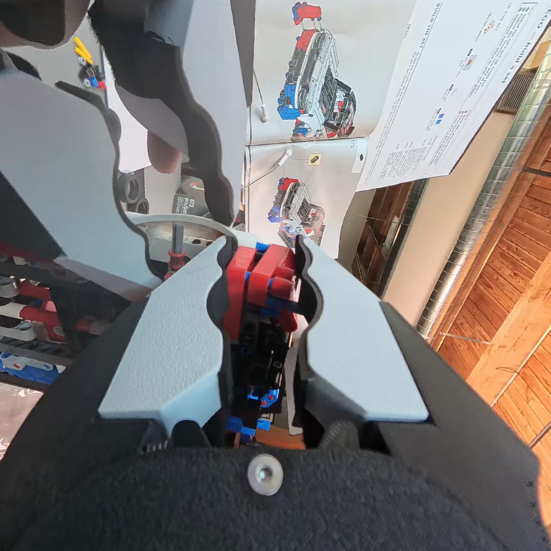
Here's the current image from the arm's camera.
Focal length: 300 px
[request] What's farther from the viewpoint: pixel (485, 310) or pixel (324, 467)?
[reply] pixel (485, 310)
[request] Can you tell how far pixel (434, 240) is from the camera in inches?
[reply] 154.2
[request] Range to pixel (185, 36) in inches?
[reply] 3.0
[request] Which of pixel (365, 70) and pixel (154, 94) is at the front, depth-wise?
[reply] pixel (154, 94)
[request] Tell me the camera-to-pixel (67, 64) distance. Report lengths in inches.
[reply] 11.5
